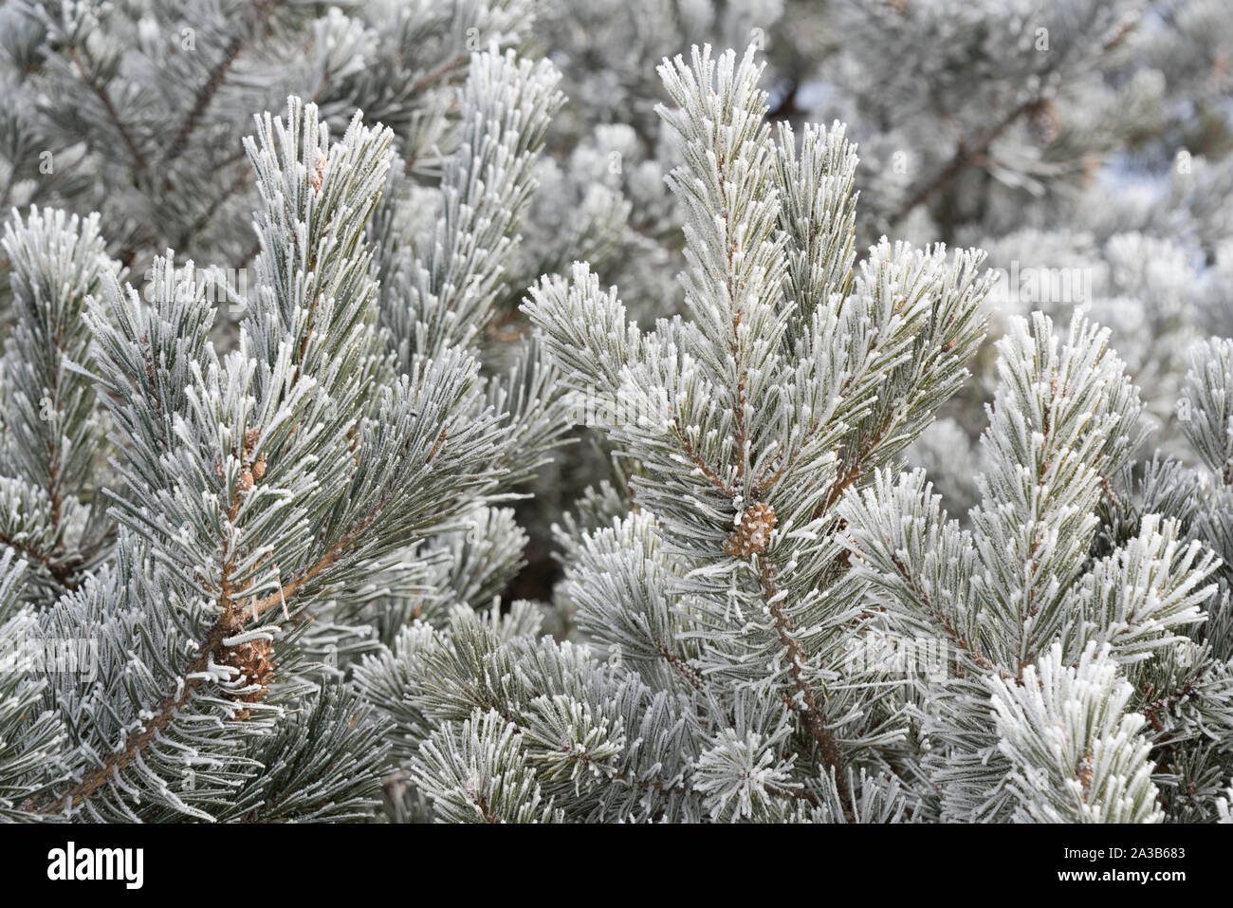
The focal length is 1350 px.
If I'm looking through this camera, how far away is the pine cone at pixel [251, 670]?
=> Seen from the camera, the pine cone at pixel [251, 670] lies at a depth of 72.7 cm.
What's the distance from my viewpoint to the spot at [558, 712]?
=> Measured from the camera, the spot at [558, 712] is 75.7 cm away.
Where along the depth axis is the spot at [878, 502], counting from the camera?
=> The spot at [878, 502] has a depth from the camera of 69.9 cm.
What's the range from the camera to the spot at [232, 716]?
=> The camera is separated from the spot at [232, 716] by 72.9 cm.
